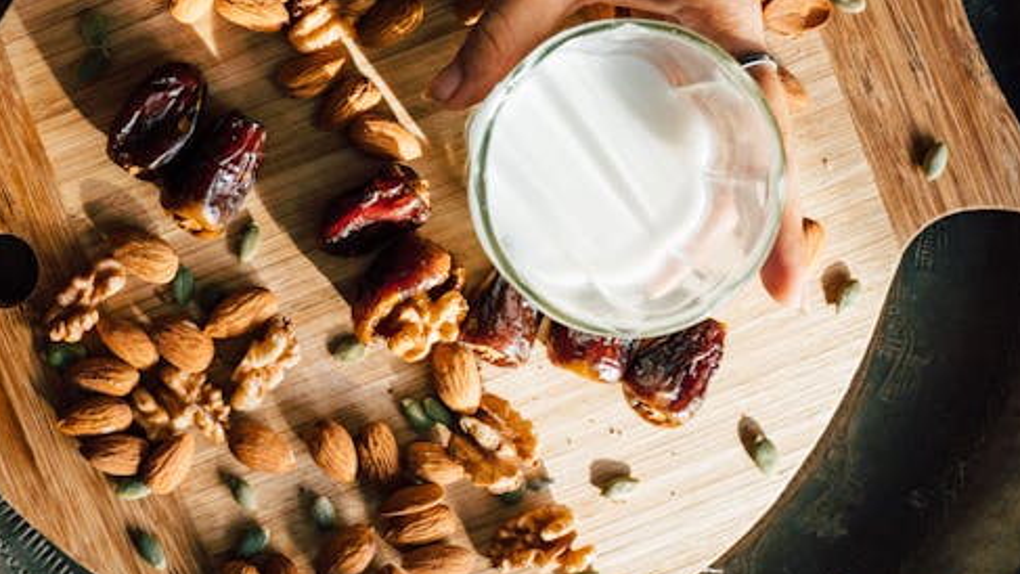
Guess how far the dried date at (158, 120) is from the lens. (in inches) Leave out the unit. Answer: 21.1
What's the distance from my viewpoint to the date fruit at (214, 174) in inches? Leave out the unit. Answer: 20.9
What distance is there between the dried date at (158, 120) and the date fruit at (214, 174) in inches? Leave out the unit. Answer: 1.0
At what distance from the camera does the surface at (275, 105) appear in inches? Leave out the unit. Answer: 21.6
Depth to the wooden cutting board at (304, 164), please. (in inches) Leave out the unit. Answer: 21.6
distance camera the glass of milk at (627, 179)
(in inches) Leave out the unit. Answer: 18.8
